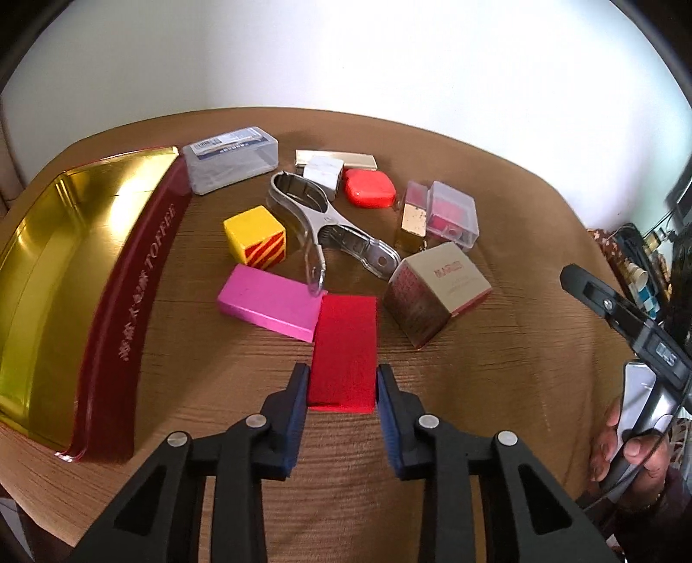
Let me know whether the surface at (527, 387) is farther from the camera than 0.26 m.
A: No
B: Yes

A

Let me know whether the red-orange case at (369, 188) is farther from the camera than 0.5 m.
A: Yes
B: No

B

Let me know whether the surface at (364, 203) is farther from the camera than 0.1 m.
A: No
B: Yes

B

Let me know whether the beige carton at (437, 290) is farther from the camera than 0.2 m.
A: Yes
B: No

B

Let me know whether the flat red block at (346, 333) is farther from the camera than 0.2 m.
A: No
B: Yes

A

Let me know whether the yellow cube at (254, 236) is farther from the camera than 0.08 m.
A: Yes
B: No

A

